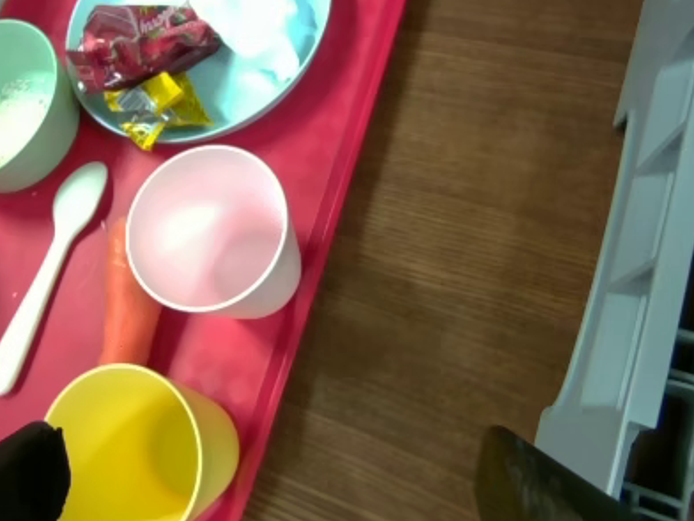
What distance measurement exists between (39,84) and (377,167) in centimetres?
24.4

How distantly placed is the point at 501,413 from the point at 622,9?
234 millimetres

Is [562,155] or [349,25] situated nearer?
[562,155]

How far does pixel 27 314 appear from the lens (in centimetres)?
33.3

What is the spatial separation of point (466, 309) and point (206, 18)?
230 mm

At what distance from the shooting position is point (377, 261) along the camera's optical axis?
321mm

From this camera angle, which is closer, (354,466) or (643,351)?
(643,351)

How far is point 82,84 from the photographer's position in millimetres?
318

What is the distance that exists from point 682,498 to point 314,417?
0.161m

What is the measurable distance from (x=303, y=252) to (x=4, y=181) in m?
0.196

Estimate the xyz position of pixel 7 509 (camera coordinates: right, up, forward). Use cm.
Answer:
(-4.5, -3.3, 7.1)

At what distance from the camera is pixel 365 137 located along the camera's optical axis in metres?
0.342

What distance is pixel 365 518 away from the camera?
0.288 m

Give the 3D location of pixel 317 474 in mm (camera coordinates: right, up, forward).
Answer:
(-16, -108, 296)

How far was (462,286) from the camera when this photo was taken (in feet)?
1.023

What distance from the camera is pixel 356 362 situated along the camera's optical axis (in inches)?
12.14

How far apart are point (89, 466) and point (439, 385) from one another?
0.173m

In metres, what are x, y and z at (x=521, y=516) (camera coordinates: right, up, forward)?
(0.023, -0.035, 0.083)

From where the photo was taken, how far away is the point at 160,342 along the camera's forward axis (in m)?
0.323

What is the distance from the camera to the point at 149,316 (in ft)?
1.001

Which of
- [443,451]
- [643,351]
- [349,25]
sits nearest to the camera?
[643,351]

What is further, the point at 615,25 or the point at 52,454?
the point at 615,25

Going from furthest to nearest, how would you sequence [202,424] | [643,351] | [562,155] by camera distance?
1. [562,155]
2. [202,424]
3. [643,351]
